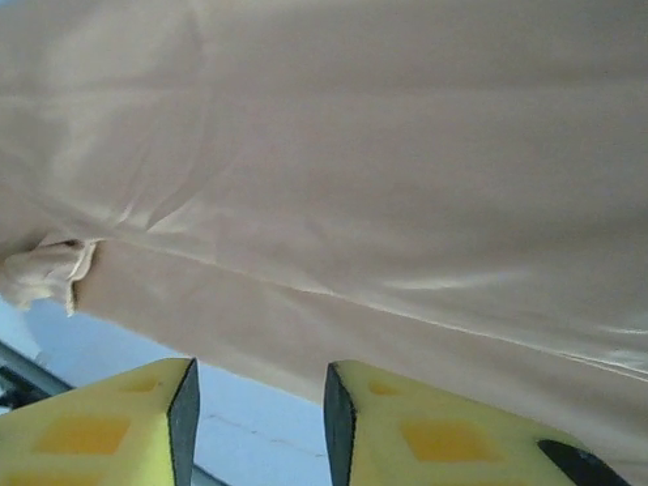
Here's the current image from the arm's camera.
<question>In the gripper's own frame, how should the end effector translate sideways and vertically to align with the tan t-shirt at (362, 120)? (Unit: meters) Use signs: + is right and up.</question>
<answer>(0.032, 0.021)</answer>
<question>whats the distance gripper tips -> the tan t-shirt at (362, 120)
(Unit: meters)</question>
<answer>0.097</answer>
